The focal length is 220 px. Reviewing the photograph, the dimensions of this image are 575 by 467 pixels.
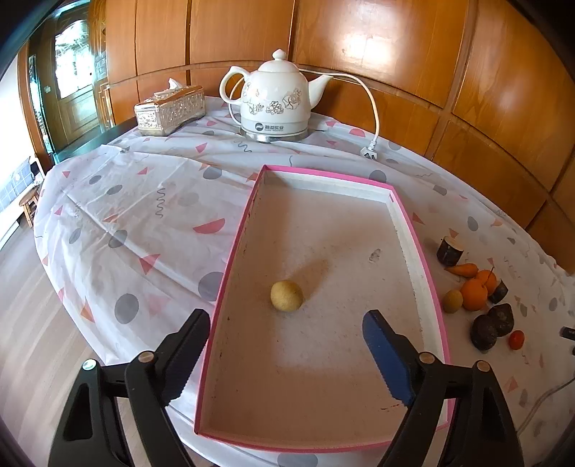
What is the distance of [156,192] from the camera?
0.283 m

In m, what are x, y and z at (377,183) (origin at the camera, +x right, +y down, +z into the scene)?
(0.130, -0.094, 0.283)

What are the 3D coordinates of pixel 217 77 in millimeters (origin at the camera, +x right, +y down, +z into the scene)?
(-211, -532, 503)

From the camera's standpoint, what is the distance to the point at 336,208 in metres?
0.278

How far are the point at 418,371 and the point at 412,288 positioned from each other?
169 mm

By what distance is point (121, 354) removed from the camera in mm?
149

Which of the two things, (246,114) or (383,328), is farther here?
(246,114)

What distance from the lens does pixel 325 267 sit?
0.217 m

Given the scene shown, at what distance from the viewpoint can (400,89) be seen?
1.127 feet

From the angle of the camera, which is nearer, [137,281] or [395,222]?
[137,281]

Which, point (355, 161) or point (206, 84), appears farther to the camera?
point (206, 84)

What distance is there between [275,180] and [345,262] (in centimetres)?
14.9

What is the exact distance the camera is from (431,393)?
1.90 inches

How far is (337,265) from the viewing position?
0.721 ft

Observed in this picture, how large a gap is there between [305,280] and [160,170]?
0.311 meters

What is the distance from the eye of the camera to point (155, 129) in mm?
418

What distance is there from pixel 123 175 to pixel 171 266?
0.274m
